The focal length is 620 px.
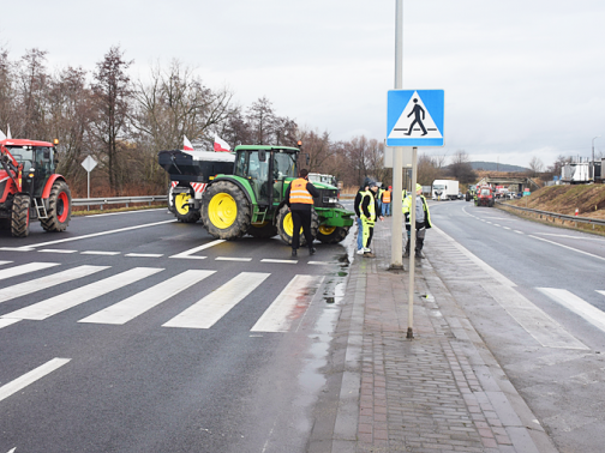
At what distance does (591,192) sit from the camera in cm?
5977

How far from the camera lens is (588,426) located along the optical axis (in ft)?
16.5

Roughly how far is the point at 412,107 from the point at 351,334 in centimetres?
271

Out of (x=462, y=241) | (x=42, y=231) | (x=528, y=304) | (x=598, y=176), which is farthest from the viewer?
(x=598, y=176)

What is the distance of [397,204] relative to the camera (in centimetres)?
1230

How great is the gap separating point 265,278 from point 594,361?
608 cm

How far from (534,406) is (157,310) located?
497 centimetres

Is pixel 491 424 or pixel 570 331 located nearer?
pixel 491 424

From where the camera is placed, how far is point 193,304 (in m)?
8.91

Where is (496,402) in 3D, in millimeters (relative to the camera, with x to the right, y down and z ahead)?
(1548, 1415, 5125)

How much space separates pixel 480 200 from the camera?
75.5m

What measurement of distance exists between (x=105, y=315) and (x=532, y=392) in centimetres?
516

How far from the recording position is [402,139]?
23.7 feet

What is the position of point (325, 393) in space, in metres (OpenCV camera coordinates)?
(0.20, 1.45, 5.41)

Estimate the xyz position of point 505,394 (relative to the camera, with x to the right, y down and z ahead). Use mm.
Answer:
(1696, 1416, 5357)

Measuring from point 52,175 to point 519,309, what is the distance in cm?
1372

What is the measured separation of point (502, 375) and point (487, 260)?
10970mm

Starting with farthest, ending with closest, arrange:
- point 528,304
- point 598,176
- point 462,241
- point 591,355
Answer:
point 598,176, point 462,241, point 528,304, point 591,355

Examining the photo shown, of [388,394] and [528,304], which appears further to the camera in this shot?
[528,304]

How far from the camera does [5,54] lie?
3597cm

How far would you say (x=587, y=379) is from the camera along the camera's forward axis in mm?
6262

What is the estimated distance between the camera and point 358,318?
8.13 metres
